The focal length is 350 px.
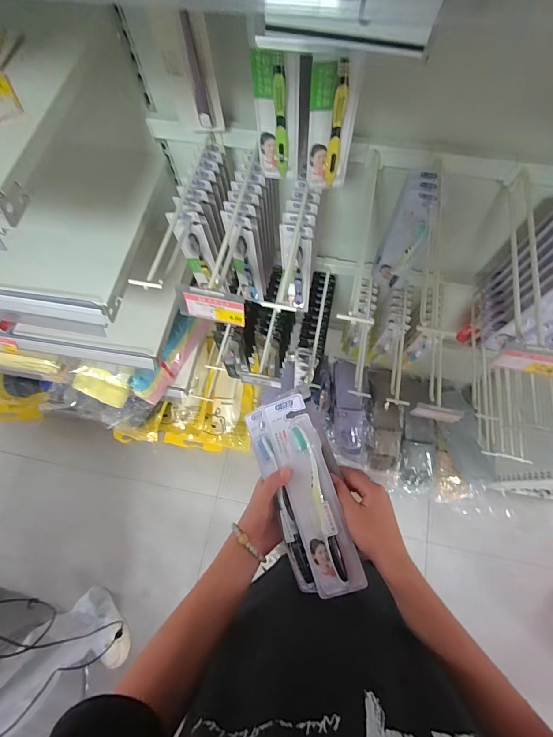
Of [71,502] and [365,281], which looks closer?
[365,281]

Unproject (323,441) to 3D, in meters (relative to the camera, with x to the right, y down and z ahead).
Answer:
(0.065, 0.101, 0.479)

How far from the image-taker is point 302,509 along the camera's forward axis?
432mm

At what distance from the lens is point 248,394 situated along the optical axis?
129.7cm

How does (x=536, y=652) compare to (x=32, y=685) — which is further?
(x=536, y=652)

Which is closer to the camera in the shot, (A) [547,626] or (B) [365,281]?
(B) [365,281]

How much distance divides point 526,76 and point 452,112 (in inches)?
4.10

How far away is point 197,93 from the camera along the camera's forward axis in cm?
42.7

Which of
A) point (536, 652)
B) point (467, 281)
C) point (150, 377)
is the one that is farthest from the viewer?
point (536, 652)

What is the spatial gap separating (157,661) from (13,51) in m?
0.665

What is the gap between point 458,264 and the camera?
69.7 centimetres

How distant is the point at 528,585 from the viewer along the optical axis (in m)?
1.276

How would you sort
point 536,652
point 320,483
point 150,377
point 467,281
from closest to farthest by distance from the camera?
1. point 320,483
2. point 467,281
3. point 150,377
4. point 536,652

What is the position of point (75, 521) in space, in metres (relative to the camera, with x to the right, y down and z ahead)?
(-0.896, 0.680, 1.551)

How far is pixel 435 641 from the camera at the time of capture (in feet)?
1.153

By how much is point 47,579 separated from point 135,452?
73.0 cm

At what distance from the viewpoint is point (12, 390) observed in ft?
4.077

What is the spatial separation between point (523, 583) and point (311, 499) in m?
1.358

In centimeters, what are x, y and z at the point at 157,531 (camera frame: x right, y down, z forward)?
(-43.6, 59.7, 127.3)

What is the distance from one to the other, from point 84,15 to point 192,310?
1.169 ft

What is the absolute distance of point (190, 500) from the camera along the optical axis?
133.9cm

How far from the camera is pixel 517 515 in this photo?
126.1 centimetres

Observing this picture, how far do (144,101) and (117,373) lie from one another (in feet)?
1.645
